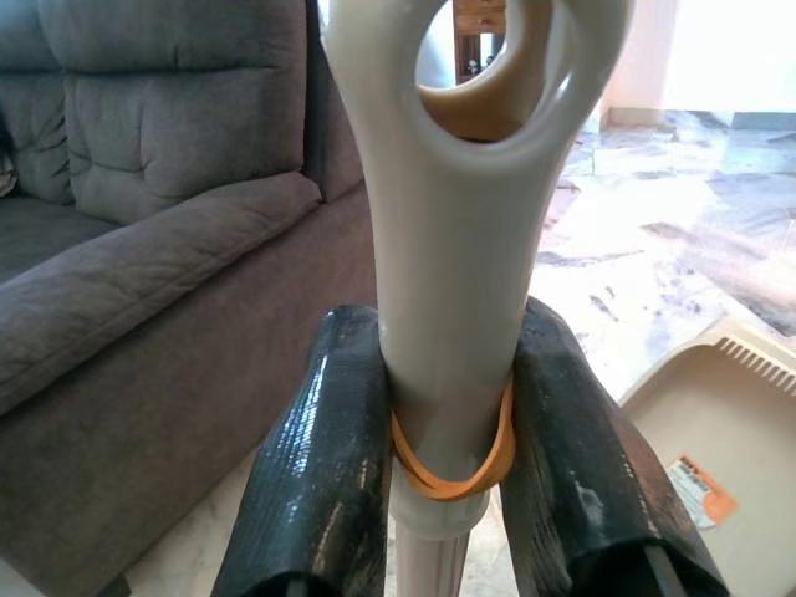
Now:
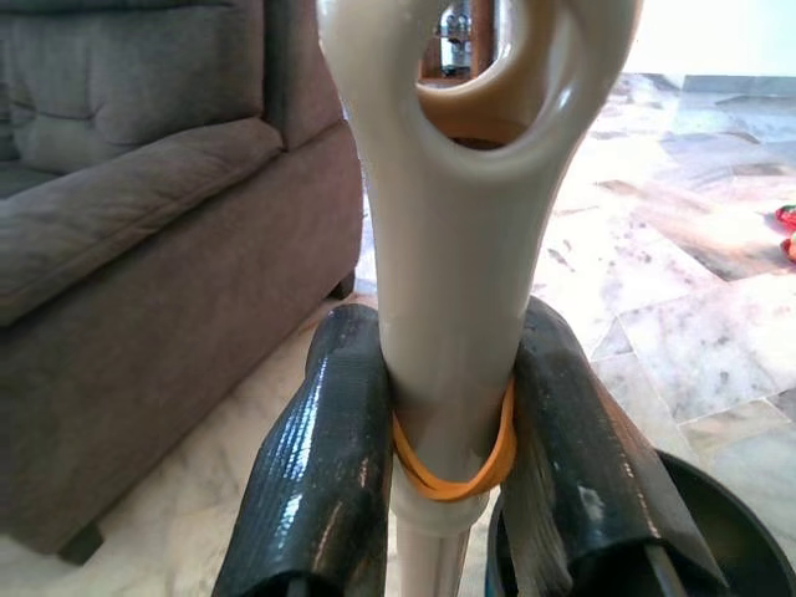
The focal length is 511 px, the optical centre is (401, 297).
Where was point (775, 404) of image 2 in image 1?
out of view
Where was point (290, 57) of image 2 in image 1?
[330, 113]
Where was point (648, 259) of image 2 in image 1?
[698, 309]
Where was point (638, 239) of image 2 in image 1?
[686, 287]
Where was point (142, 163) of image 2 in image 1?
[184, 219]
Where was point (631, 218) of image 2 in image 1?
[678, 263]
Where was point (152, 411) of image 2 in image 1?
[184, 464]
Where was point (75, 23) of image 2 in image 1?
[130, 83]
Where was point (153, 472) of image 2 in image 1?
[183, 521]
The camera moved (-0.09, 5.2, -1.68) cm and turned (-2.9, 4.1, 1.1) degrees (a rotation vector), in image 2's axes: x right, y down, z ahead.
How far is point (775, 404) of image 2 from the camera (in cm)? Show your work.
Same point in image 1: out of view, so can't triangulate
Depth ≈ 94.7 cm
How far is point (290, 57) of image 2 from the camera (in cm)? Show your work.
Same point in image 1: (330, 113)
Lens distortion: small
Corrected for the turn = (330, 113) rotated by (2.9, -4.1, -1.1) degrees = (287, 82)
Disparity in y = 82 - 57 = 25 px
Pixels from centre = 82 - 297 = -215 px
Depth = (focal length · move down - pixels from centre · move ahead) / disparity = (511 · 5.2 - (-215) · (-1.68)) / 25 = (2657.2 - 361.2) / 25 = 2296 / 25 = 91.8 cm
